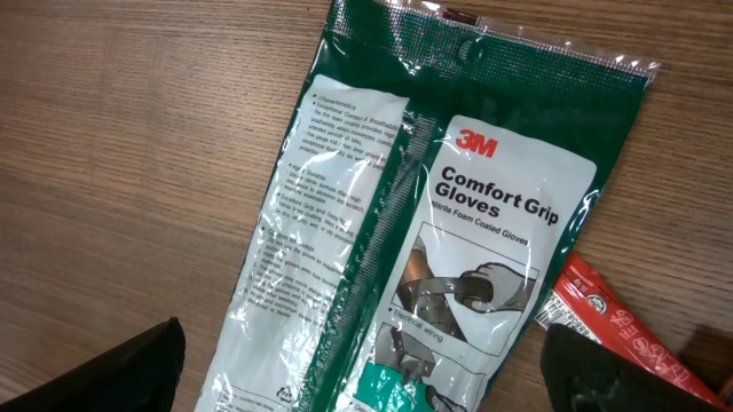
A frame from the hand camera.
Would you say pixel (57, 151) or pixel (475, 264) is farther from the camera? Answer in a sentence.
Pixel (57, 151) is the farther one.
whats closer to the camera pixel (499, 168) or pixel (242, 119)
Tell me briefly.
pixel (499, 168)
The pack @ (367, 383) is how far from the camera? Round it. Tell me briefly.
Approximately 16 centimeters.
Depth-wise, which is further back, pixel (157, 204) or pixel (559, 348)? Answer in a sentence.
The more distant is pixel (157, 204).
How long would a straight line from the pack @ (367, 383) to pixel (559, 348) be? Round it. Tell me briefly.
About 10 centimeters apart.
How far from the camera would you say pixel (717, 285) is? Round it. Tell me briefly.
Maybe 15 centimeters.
